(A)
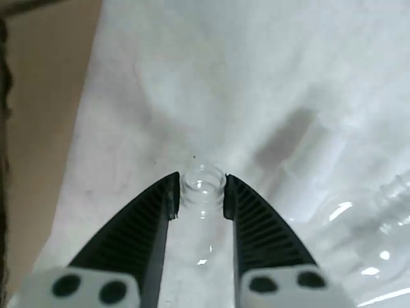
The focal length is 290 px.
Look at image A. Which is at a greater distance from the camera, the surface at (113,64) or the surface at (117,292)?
the surface at (113,64)

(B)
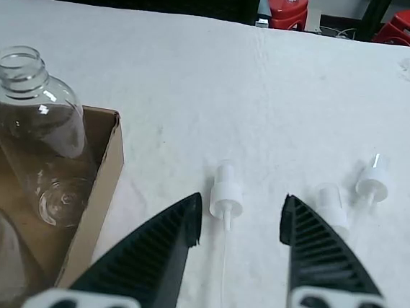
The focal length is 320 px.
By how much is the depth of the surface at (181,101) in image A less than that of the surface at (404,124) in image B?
8.9 in

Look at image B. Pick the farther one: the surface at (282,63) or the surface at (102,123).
the surface at (282,63)

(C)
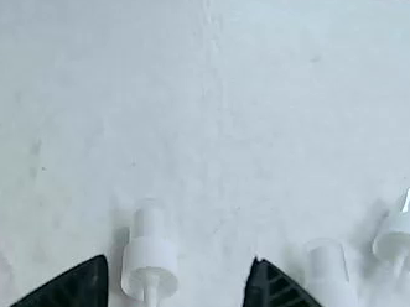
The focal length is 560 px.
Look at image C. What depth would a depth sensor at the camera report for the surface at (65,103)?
12.6 in

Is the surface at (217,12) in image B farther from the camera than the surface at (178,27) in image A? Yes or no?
yes

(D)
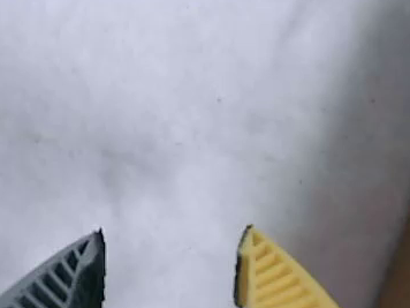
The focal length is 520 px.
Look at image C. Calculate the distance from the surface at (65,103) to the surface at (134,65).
2.4 in

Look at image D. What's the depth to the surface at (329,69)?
6.1 in

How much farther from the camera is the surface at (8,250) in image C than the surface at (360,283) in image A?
2.5 in

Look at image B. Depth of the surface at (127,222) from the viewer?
9.3 in

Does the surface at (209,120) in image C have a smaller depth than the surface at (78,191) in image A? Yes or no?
no

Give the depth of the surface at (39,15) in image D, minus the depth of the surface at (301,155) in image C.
-7.6 in

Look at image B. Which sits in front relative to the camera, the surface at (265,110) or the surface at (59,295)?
the surface at (59,295)

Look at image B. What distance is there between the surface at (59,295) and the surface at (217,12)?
28.8 in

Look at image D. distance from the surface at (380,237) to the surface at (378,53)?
2.1 in

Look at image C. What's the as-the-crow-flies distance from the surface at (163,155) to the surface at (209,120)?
1.8 in

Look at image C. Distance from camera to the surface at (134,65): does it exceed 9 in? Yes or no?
yes

